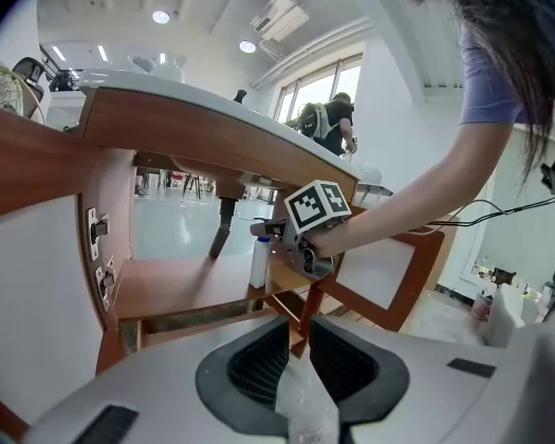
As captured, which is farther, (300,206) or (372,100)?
(372,100)

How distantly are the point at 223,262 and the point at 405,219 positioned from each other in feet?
1.513

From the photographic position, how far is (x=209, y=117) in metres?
0.194

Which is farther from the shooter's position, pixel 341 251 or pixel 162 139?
pixel 341 251

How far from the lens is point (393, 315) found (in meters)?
0.297

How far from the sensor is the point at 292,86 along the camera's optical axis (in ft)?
15.363

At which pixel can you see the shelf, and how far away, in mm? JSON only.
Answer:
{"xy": [179, 280], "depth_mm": 329}

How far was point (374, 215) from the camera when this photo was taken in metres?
0.212

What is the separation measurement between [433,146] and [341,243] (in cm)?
265.5

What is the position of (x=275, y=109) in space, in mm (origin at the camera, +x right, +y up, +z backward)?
(-158, 4058, -5205)

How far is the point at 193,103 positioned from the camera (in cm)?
17.6

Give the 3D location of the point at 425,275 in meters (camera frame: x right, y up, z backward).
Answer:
(0.326, -0.114, -0.255)

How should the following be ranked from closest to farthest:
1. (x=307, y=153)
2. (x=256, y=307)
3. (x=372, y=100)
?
(x=307, y=153) → (x=256, y=307) → (x=372, y=100)

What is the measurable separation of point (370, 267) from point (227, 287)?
14.19 inches

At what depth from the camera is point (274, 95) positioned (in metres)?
4.957

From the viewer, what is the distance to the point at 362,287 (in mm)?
374

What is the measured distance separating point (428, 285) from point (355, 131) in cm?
277.6

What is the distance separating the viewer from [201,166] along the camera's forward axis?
0.317 meters
